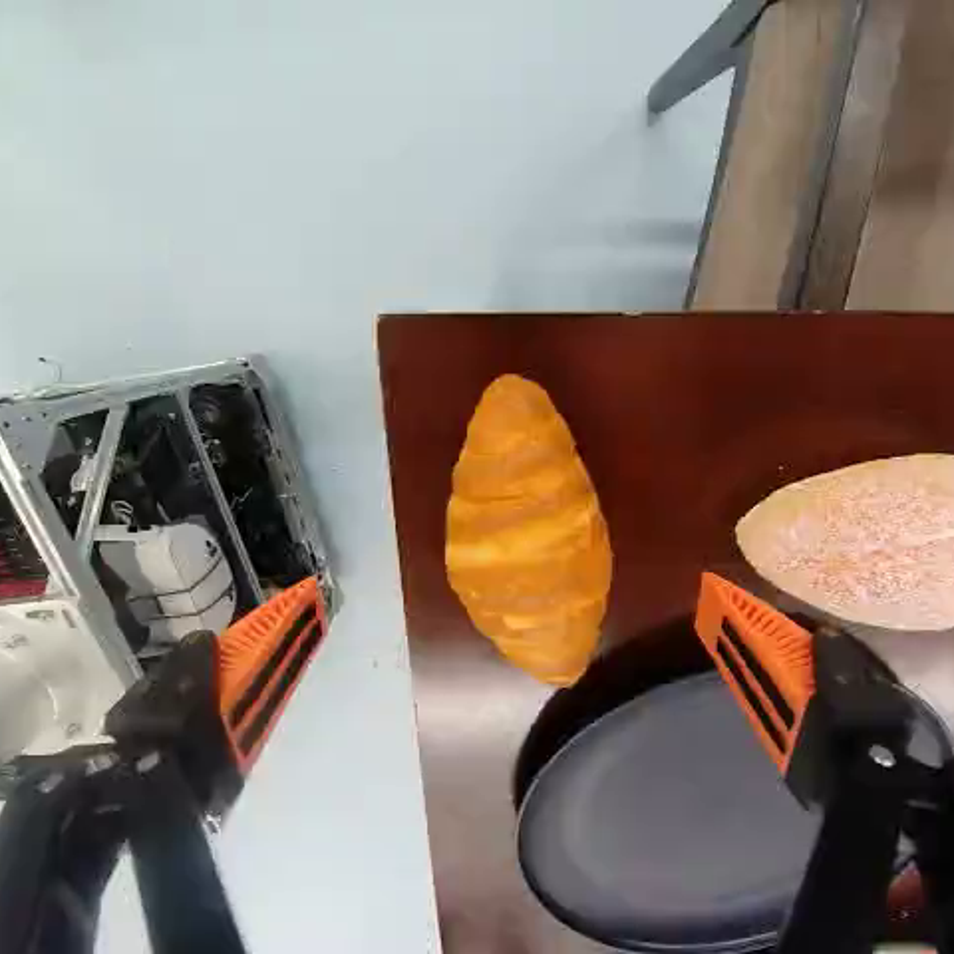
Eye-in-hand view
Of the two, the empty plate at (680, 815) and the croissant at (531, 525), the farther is the empty plate.
